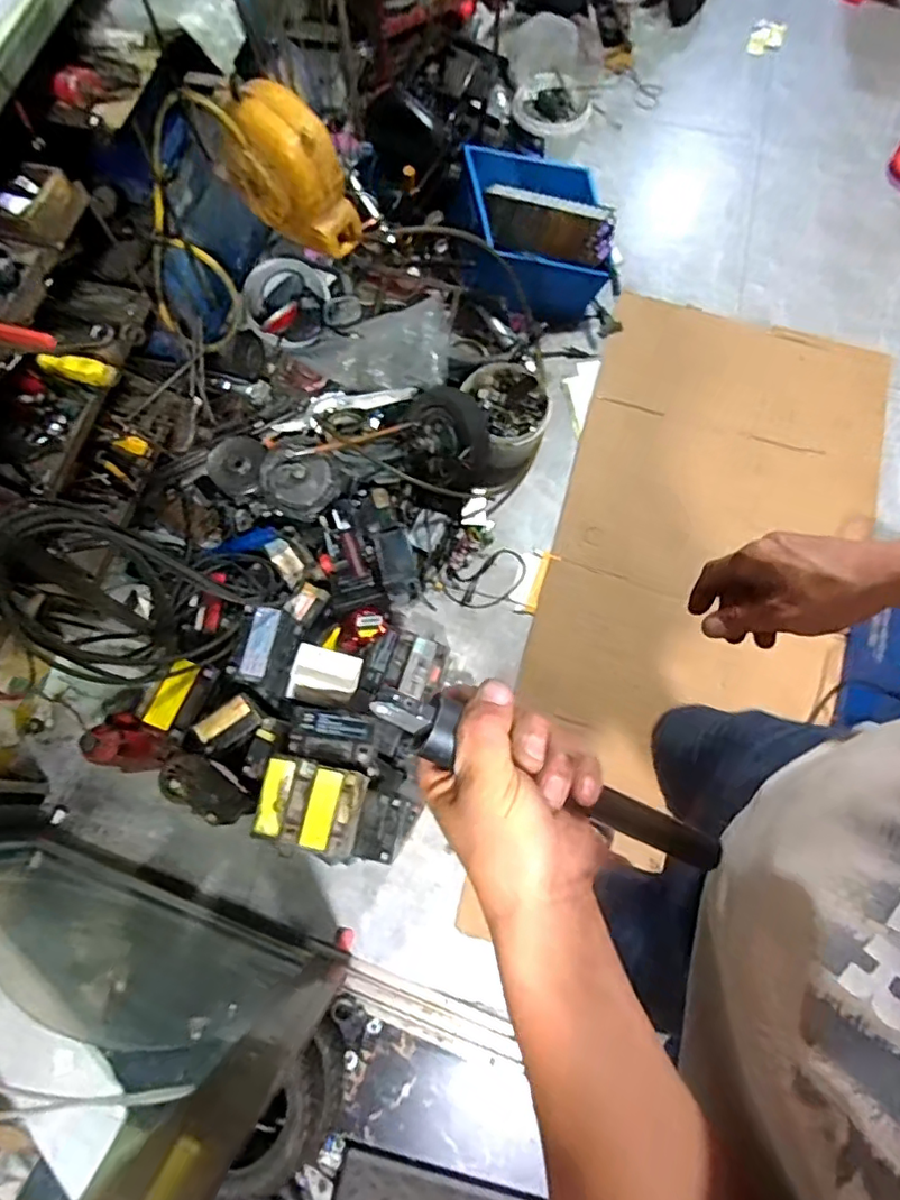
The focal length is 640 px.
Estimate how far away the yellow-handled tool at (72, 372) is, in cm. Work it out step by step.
Edges: (36, 356), (117, 380)
Physical size across the line of sight ≈ 13.1 cm
Size in the image = √((117 - 36)² + (380 - 356)²) = 84 px
Distance = focal length × physical size / size in the image = 640 × 13.1 / 84 = 99.8 cm
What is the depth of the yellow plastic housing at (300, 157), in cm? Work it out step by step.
Edges: (235, 91), (350, 254)
Physical size across the line of sight ≈ 37.5 cm
Size in the image = √((350 - 235)² + (254 - 91)²) = 199 px
Distance = focal length × physical size / size in the image = 640 × 37.5 / 199 = 120.6 cm
